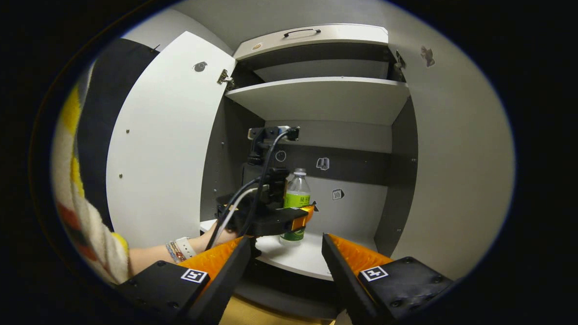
As far as I can tell, the spot at (329, 102) is 389 millimeters from the camera.
Measured from the camera, the spot at (340, 116) is 459 millimeters away.
The straight-line distance between the spot at (299, 54) and the spot at (347, 86) is 220 millimeters.
From where the picture was taken, the spot at (299, 54) is about 365 millimeters away.
Relative to the camera, the spot at (226, 176) sits at a depth of 462 millimeters.
As far as I can tell, the spot at (388, 115) is 363 millimeters from the camera.
